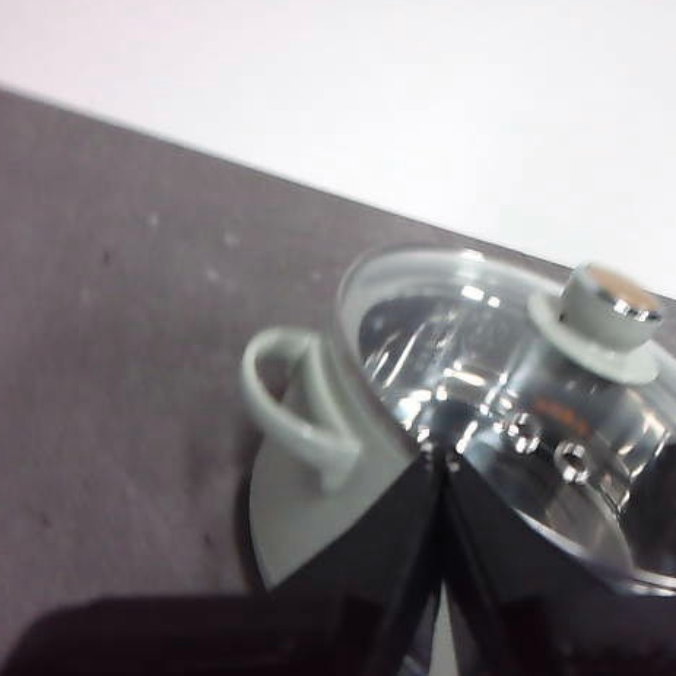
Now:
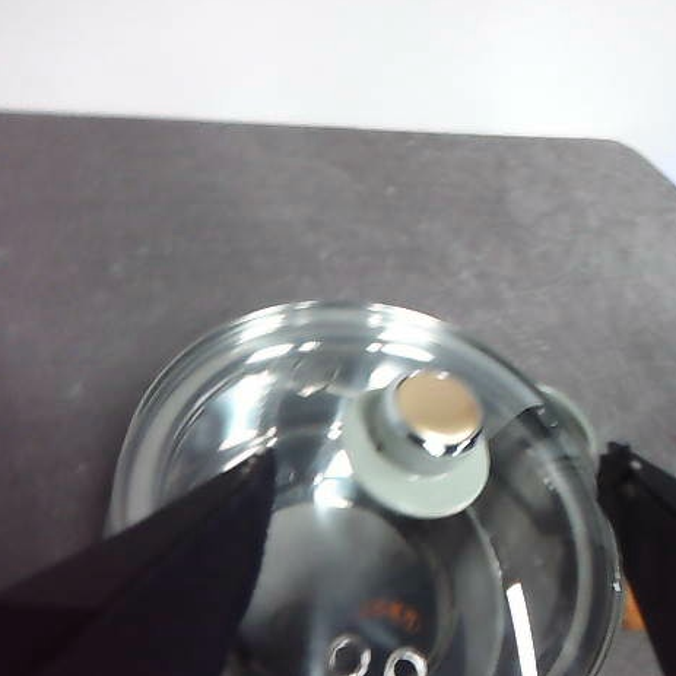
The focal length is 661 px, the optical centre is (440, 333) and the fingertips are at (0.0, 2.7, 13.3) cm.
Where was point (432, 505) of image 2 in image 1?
[606, 367]
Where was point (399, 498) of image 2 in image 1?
[577, 351]
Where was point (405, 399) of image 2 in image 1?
[596, 273]
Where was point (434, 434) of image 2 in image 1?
[620, 298]
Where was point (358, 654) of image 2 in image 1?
[533, 427]
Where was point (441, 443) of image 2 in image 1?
[625, 305]
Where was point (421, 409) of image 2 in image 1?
[609, 281]
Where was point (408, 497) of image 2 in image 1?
[585, 354]
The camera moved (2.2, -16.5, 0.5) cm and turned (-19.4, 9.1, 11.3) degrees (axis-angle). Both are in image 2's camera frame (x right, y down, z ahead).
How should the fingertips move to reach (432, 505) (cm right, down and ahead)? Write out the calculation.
Same point in image 1: (606, 367)
Lens distortion: small
Corrected for the turn = (606, 367) rotated by (19.4, -9.1, -11.3) degrees = (484, 117)
Parallax in y = 117 - 505 = -388 px
Pixels from centre = 117 - 333 = -216 px
Depth = (focal length * move down - pixels from centre * move ahead) / parallax = (661 * (-16.5) - (-216) * 0.5) / (-388) = (-10906.5 - (-108)) / (-388) = -10798.5 / (-388) = 27.8 cm
Right of the camera = (x - centre x) * depth / focal length = (432 - 440) * 27.8 / 661 = -0.3 cm
Down from the camera = (y - centre y) * depth / focal length = (505 - 333) * 27.8 / 661 = 7.2 cm
From the fingertips = (right, down, depth) - fingertips = (-0.3, 7.2, 27.8) - (0.0, 2.7, 13.3) = (-0.3, 4.5, 14.5) cm
Would closing now pinch that exact spot? no
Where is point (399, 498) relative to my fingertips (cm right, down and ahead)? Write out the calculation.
Same point in image 1: (577, 351)
Lens distortion: small
Corrected for the turn = (577, 351) rotated by (19.4, -9.1, -11.3) degrees = (452, 105)
Parallax in y = 105 - 498 = -393 px
Pixels from centre = 105 - 333 = -228 px
Depth = (focal length * move down - pixels from centre * move ahead) / parallax = (661 * (-16.5) - (-228) * 0.5) / (-393) = (-10906.5 - (-114)) / (-393) = -10792.5 / (-393) = 27.5 cm
Right of the camera = (x - centre x) * depth / focal length = (399 - 440) * 27.5 / 661 = -1.7 cm
Down from the camera = (y - centre y) * depth / focal length = (498 - 333) * 27.5 / 661 = 6.9 cm
From the fingertips = (right, down, depth) - fingertips = (-1.7, 6.9, 27.5) - (0.0, 2.7, 13.3) = (-1.7, 4.2, 14.2) cm
Would closing now pinch that exact spot? no
